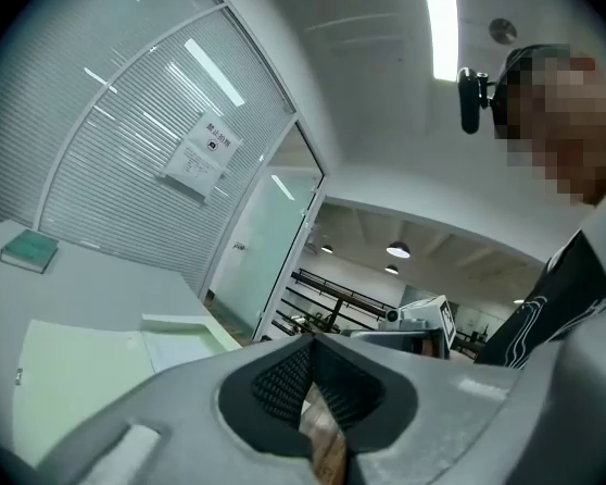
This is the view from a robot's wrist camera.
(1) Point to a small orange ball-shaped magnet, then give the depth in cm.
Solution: I can't spot any small orange ball-shaped magnet.
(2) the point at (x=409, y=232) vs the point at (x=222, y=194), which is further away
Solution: The point at (x=409, y=232) is more distant.
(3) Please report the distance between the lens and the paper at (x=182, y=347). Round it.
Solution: Estimated at 36cm.
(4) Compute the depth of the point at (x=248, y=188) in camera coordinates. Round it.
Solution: 128cm.
